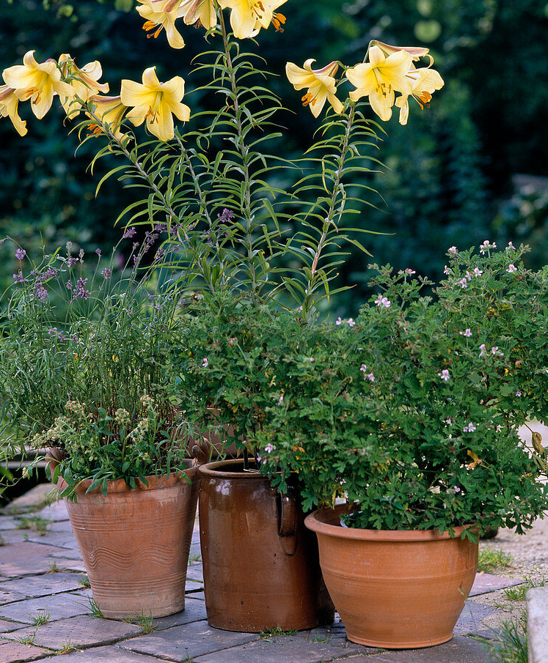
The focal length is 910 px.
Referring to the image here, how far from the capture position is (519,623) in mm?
2599

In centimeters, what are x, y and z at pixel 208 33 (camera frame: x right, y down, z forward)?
(-18, -85, 256)

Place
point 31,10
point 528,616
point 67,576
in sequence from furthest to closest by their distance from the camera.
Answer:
point 31,10 → point 67,576 → point 528,616

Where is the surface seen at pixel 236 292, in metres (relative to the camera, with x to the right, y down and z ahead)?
(-0.12, -0.13, 3.01)

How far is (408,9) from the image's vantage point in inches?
397

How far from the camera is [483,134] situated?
40.1 feet

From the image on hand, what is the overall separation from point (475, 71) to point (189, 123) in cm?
521

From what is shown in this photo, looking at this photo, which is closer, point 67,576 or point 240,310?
point 240,310

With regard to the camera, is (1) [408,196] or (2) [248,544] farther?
(1) [408,196]

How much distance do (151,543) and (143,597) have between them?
0.57 ft

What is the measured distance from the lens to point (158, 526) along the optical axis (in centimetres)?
281

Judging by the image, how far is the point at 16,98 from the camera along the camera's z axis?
2635 millimetres

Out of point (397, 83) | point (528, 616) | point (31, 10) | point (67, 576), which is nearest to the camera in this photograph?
point (528, 616)

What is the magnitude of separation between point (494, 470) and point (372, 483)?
0.33m

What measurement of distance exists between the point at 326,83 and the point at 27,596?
196 centimetres

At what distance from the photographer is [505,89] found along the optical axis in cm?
1155

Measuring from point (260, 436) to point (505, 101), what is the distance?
10.5 metres

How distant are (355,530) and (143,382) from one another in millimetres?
860

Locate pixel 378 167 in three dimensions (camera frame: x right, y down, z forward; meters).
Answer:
(1.00, -1.56, 8.63)

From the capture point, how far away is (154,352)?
2.87 metres

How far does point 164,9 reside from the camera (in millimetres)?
2515

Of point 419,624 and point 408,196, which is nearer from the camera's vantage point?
point 419,624

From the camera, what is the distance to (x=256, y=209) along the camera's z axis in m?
2.86
